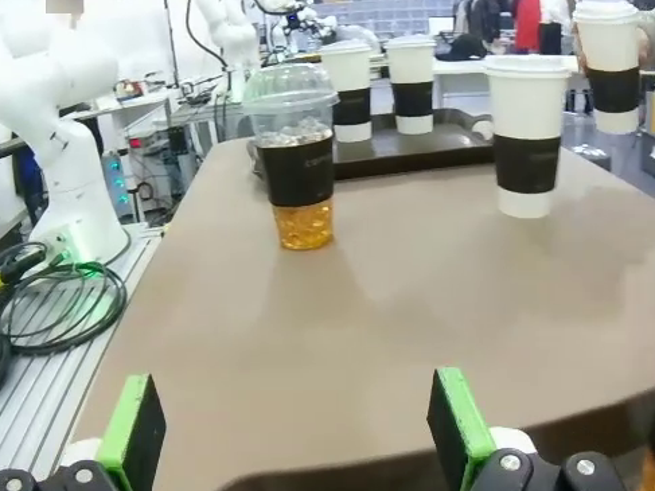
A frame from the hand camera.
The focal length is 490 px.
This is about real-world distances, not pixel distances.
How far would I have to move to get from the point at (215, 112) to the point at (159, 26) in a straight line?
61.4 cm
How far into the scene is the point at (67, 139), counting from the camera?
72.2 cm
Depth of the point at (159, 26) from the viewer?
235.9 cm
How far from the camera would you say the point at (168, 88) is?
252.3 cm
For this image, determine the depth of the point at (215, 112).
239.1 cm
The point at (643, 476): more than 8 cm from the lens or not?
Yes
